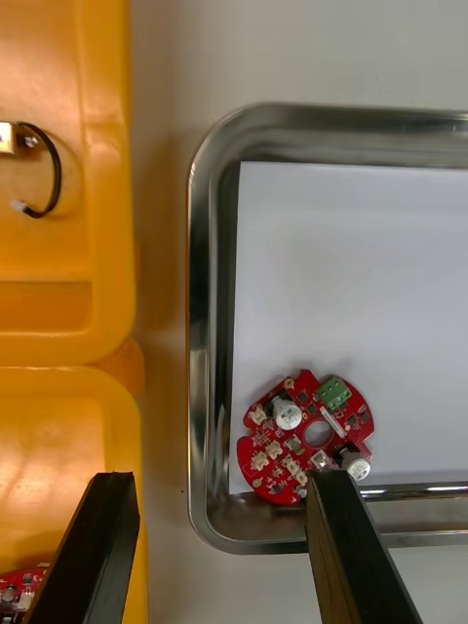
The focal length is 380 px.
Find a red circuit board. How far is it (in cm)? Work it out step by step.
Position in the image: (273, 462)
Endpoints: (241, 470), (363, 397)
Size in the image = √((363 - 241)² + (470 - 397)²) = 142 px
Physical size ≈ 9.0 cm
Distance from the camera = focal length · physical size / size in the image = 380 · 9.0 / 142 = 24.1 cm
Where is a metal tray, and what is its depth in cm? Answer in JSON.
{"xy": [214, 185], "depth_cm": 17.9}
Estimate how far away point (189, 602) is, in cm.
28.7
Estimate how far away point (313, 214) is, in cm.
21.2
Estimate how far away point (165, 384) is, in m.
0.236
